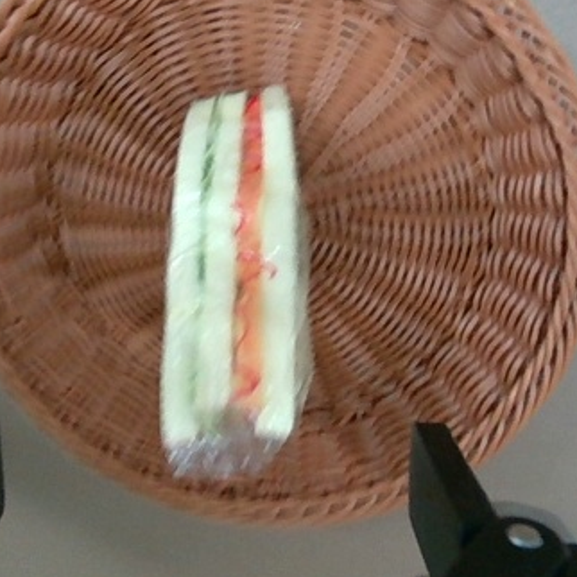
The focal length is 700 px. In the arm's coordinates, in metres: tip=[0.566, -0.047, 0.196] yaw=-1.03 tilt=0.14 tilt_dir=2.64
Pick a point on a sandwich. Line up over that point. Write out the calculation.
Sandwich: at (235, 284)
Where the gripper would land: (264, 281)
Gap right in the picture ≈ -0.011 m
Gap up in the picture ≈ -0.001 m
Picture right, in the arm's axes = (cos(yaw), sin(yaw)) = (cos(-1.03), sin(-1.03)) = (0.515, -0.857)
Picture up, in the arm's axes = (-sin(yaw), cos(yaw)) = (0.857, 0.515)
Move = gap right · picture right + gap up · picture up = -0.011 · (0.515, -0.857) + (-0.001) · (0.857, 0.515) = (-0.007, 0.009) m
Goal = tip + move = (0.566, -0.047) + (-0.007, 0.009) = (0.559, -0.038) m
Distance to move = √((-0.007)² + 0.009²) = 0.011 m
Lined up to begin with (within 0.02 m)? 0.011 < 0.02, so yes
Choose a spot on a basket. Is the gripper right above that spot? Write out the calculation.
Basket: at (439, 185)
Where the gripper would land: (264, 281)
Gap right in the picture ≈ 0.074 m
Gap up in the picture ≈ 0.022 m
Picture right, in the arm's axes = (cos(yaw), sin(yaw)) = (cos(-1.03), sin(-1.03)) = (0.515, -0.857)
Picture up, in the arm's axes = (-sin(yaw), cos(yaw)) = (0.857, 0.515)
Move = gap right · picture right + gap up · picture up = 0.074 · (0.515, -0.857) + 0.022 · (0.857, 0.515) = (0.057, -0.052) m
Goal = tip + move = (0.566, -0.047) + (0.057, -0.052) = (0.623, -0.099) m
Distance to move = √(0.057² + (-0.052)²) = 0.077 m
Lined up (within 0.02 m)? 0.077 ≥ 0.02, so no
